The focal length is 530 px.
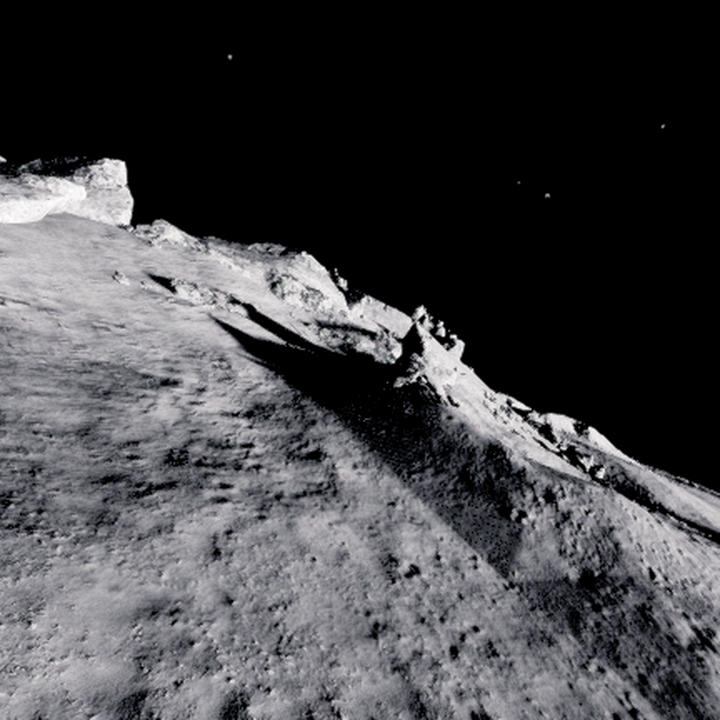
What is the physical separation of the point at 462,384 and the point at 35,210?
144 ft

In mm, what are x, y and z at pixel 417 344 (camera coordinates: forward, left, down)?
(32914, -3310, -1056)

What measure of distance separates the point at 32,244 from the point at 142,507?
21.8 meters

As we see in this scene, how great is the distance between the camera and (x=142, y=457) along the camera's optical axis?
40.8ft

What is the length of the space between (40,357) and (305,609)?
1156 centimetres

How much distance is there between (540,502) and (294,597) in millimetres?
12338

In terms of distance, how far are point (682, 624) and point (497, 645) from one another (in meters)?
7.41

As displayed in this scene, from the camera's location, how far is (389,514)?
1553 centimetres

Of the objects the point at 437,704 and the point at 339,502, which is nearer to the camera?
the point at 437,704

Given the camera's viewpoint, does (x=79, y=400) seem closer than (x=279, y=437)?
Yes

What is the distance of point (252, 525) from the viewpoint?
11393mm

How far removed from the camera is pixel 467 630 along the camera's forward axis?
36.6 ft

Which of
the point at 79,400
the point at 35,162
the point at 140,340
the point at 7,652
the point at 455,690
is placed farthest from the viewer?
the point at 35,162

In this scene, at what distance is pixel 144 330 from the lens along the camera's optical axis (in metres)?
22.8

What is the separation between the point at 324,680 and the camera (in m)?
7.66

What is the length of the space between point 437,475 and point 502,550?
12.8 ft

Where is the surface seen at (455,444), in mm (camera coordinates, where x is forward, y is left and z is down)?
(22273, -3693, 3283)

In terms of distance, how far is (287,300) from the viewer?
4375 centimetres

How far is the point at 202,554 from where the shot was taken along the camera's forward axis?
943 cm

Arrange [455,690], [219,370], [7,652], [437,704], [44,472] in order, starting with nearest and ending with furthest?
[7,652] → [437,704] → [455,690] → [44,472] → [219,370]

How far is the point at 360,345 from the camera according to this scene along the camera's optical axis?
4036cm

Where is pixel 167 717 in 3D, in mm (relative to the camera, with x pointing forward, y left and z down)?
(5848, 2094, 3813)

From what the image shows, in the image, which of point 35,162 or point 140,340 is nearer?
point 140,340
